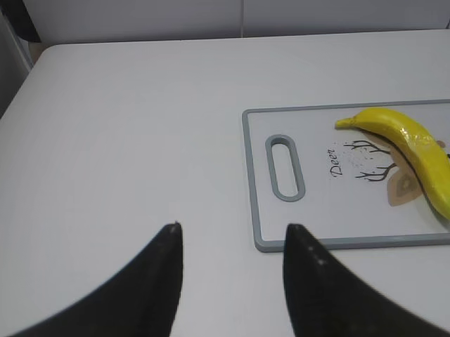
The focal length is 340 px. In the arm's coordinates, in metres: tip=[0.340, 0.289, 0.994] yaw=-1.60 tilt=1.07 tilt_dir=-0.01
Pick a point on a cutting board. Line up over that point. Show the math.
Cutting board: pixel (256, 210)
Spot straight below the gripper: below the picture
Offset right in the picture ≈ 0.024 m
Offset up in the picture ≈ 0.164 m
Picture right, in the arm's axes = (cos(yaw), sin(yaw)) = (cos(-1.60), sin(-1.60)) = (-0.029, -1.000)
Picture up, in the arm's axes = (-sin(yaw), cos(yaw)) = (1.000, -0.029)
Move = offset right × picture right + offset up × picture up = 0.024 × (-0.029, -1.000) + 0.164 × (1.000, -0.029) = (0.163, -0.029) m
Target = tip + move = (0.340, 0.289) + (0.163, -0.029) = (0.503, 0.260) m
Distance to move = √(0.163² + (-0.029)²) = 0.166 m
Lined up already (within 0.02 m)? 0.166 ≥ 0.02, so no
